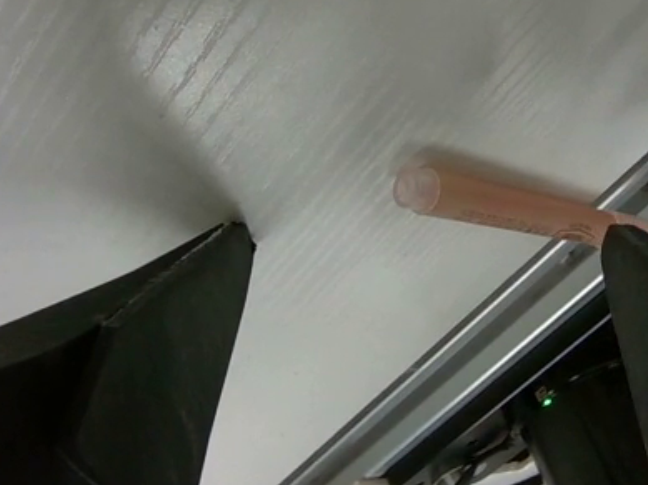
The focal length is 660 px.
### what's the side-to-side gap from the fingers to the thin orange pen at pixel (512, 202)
Approximately 2.3 cm to the right.

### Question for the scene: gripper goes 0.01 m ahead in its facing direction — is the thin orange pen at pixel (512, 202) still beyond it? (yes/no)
Yes

